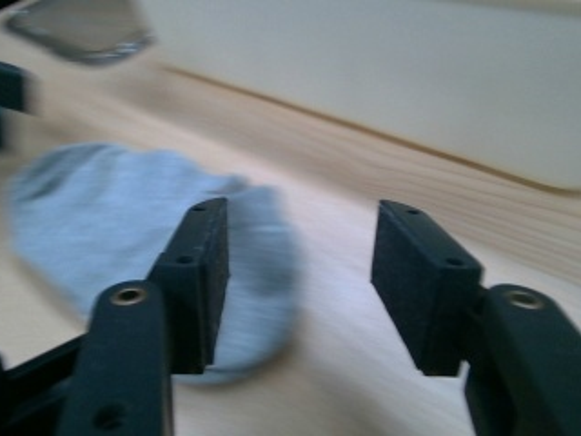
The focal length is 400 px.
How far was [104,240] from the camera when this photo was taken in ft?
0.52

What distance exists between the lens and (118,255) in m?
0.15

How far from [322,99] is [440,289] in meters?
0.15

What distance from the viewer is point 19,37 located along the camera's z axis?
335 millimetres

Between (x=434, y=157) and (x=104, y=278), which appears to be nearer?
(x=104, y=278)

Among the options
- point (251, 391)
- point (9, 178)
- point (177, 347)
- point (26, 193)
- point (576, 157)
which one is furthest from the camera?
point (9, 178)

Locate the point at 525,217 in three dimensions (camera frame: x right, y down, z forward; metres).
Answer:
(0.092, 0.000, 0.159)

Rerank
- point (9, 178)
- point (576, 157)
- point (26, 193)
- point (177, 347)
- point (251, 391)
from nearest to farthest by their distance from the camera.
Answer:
point (177, 347), point (251, 391), point (576, 157), point (26, 193), point (9, 178)

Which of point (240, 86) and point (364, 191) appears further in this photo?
point (240, 86)

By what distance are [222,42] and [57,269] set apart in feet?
0.46

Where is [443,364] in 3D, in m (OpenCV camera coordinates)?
(0.029, 0.027, 0.075)

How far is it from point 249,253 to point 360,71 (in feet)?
0.31

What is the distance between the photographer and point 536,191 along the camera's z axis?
0.17 m

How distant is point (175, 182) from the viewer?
17.0 cm

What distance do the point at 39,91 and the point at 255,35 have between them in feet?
0.59

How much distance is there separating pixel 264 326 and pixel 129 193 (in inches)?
3.36

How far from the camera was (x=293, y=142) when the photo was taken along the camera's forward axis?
20.4 centimetres

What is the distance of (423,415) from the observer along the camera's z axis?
119 mm

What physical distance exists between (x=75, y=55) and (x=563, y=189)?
330 mm

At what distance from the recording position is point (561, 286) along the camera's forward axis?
0.14 m

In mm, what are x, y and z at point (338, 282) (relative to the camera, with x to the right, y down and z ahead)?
(18, 24, 150)

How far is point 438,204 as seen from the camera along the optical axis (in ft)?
0.55

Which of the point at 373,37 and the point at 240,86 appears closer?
the point at 373,37
